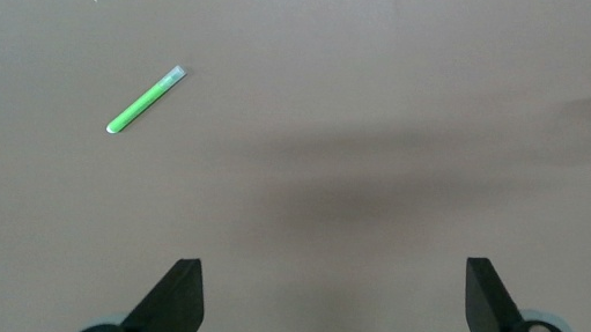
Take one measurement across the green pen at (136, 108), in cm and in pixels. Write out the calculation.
True size ≈ 13.7 cm
Edges: (109, 132), (182, 68)
Size in the image = √((182 − 109)² + (132 − 68)²) = 97 px
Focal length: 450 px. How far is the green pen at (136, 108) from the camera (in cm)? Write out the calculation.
Depth = focal length × true size ÷ size in the image = 450 × 13.7 ÷ 97 = 63.6 cm
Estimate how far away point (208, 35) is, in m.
0.595
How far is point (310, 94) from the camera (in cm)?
60.5
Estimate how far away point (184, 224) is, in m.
0.636
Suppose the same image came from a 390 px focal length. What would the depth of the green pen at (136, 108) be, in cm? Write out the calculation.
Depth = focal length × true size ÷ size in the image = 390 × 13.7 ÷ 97 = 55.1 cm
